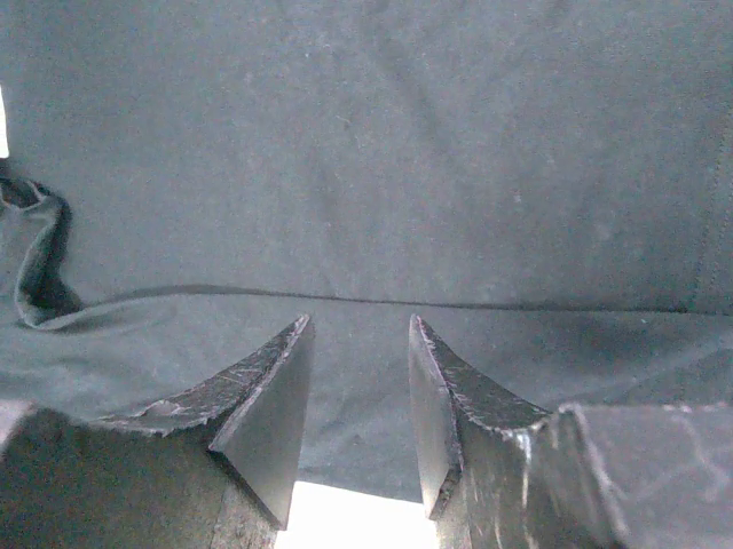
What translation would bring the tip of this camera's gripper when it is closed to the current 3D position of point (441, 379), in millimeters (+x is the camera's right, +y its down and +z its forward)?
(19, 3, -57)

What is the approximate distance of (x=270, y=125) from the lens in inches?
9.47

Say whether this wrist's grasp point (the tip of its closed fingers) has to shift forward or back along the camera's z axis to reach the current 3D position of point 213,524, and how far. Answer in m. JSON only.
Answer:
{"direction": "back", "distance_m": 0.081}

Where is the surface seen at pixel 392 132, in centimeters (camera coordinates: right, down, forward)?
(0.8, -6.9, 22.1)

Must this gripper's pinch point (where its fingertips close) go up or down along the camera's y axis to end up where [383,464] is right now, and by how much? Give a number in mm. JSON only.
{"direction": "down", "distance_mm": 93}

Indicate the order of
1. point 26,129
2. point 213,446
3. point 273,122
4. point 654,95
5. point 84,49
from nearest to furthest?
point 213,446 → point 654,95 → point 273,122 → point 84,49 → point 26,129

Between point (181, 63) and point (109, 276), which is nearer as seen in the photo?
point (181, 63)

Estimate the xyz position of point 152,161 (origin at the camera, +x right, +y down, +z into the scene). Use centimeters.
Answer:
(-13.4, -6.6, 26.8)

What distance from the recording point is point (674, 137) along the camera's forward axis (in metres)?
0.186

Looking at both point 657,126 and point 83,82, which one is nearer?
point 657,126

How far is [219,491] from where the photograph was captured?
0.065 m

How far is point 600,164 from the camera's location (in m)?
0.196

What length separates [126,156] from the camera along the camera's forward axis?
0.274 meters

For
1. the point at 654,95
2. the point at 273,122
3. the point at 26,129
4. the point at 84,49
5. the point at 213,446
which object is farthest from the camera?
the point at 26,129

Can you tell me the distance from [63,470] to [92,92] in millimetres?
306

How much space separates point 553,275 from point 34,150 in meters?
0.333

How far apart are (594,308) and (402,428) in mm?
119

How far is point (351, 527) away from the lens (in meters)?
0.275

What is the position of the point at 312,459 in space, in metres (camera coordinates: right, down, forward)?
(-0.039, 0.113, 0.271)

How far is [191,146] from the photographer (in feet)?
0.848

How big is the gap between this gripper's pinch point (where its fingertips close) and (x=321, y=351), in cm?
11.4

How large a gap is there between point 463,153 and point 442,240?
43 millimetres

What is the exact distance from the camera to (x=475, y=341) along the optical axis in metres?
0.228

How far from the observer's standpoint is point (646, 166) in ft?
0.627

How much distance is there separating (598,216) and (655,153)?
1.33 inches

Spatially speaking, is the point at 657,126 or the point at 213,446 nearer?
the point at 213,446

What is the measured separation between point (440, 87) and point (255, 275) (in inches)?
5.61
